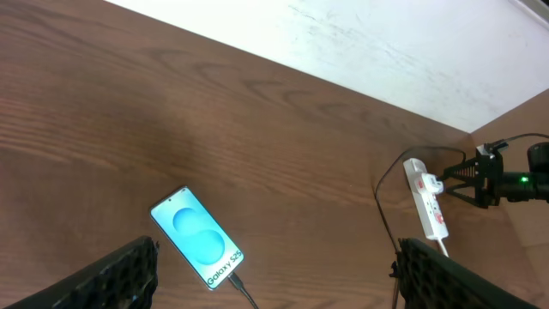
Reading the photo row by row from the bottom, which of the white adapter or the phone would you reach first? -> the phone
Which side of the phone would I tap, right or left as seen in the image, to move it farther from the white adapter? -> right
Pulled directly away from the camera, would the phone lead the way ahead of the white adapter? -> no
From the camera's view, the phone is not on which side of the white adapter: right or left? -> right
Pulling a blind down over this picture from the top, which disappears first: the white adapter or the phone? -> the white adapter
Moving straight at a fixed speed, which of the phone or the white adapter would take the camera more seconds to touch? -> the white adapter
